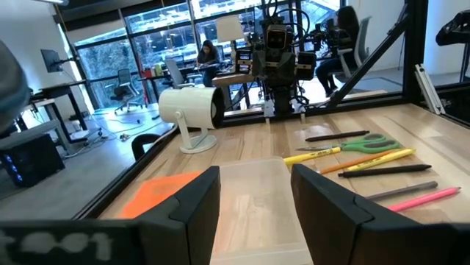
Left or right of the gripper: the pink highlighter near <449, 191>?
Right
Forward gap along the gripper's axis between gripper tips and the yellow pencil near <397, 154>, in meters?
0.298 m
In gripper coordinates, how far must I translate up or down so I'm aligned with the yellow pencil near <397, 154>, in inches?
Down: 5.0 in
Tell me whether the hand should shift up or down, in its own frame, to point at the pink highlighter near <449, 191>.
Down
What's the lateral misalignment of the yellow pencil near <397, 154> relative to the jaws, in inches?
Right: 11.2 in
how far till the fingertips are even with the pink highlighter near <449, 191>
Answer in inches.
7.4 in
